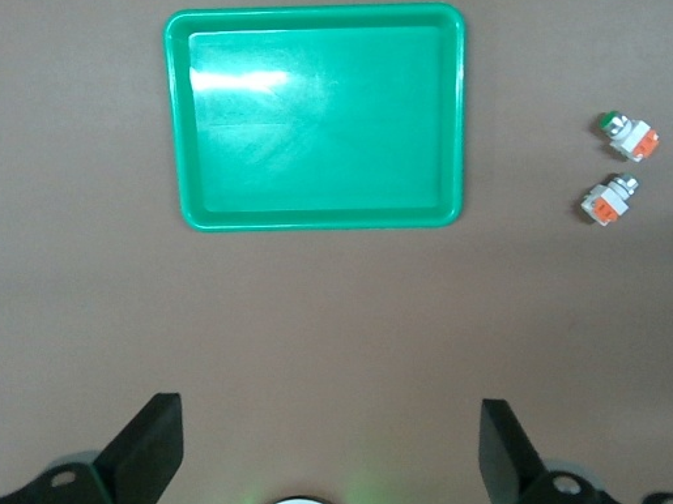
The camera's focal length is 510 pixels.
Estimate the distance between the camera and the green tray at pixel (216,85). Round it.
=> 60cm
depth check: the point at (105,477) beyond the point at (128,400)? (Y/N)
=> N
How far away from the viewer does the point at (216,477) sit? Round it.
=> 75cm
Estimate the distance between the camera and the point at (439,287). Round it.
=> 65cm
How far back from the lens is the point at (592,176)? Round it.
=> 61cm
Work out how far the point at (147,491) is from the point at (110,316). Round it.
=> 61cm
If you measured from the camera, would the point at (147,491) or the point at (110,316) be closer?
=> The point at (147,491)
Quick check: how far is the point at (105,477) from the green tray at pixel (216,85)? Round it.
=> 55cm
